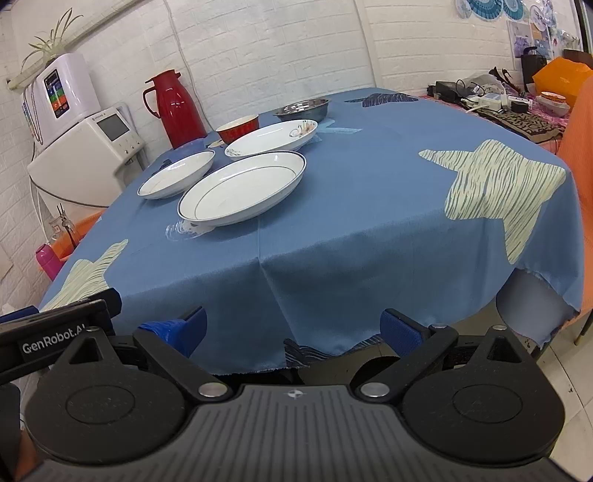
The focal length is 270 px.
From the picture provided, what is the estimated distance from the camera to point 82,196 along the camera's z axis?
0.80 metres

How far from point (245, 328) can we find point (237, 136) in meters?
0.46

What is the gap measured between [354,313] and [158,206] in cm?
39.1

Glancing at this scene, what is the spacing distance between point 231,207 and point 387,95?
65.4 cm

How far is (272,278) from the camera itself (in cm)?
25.9

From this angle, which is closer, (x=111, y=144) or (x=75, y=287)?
(x=75, y=287)

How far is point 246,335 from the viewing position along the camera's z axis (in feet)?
0.92

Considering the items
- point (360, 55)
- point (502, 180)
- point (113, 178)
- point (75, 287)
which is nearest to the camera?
point (502, 180)

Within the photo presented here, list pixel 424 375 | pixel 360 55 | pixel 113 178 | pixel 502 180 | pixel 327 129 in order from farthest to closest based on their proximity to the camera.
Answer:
pixel 360 55 → pixel 113 178 → pixel 327 129 → pixel 502 180 → pixel 424 375

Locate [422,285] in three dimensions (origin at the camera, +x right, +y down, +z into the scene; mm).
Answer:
(136, 47, 274)

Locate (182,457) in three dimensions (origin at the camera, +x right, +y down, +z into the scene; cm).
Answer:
(-2.0, 3.8, 3.4)

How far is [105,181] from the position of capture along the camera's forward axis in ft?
2.60

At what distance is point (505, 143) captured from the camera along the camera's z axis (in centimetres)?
31.9

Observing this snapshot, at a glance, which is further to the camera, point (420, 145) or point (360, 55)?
point (360, 55)

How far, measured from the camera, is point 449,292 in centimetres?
28.4

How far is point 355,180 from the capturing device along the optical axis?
33.2 centimetres

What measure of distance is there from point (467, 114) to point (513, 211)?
13.11 inches

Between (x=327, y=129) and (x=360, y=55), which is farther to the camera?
(x=360, y=55)

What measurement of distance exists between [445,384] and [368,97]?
2.863 feet

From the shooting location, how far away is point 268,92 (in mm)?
933

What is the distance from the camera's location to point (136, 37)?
71.0 cm

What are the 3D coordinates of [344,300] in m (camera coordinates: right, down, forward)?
(0.049, 0.059, 0.272)

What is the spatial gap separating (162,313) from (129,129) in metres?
0.95
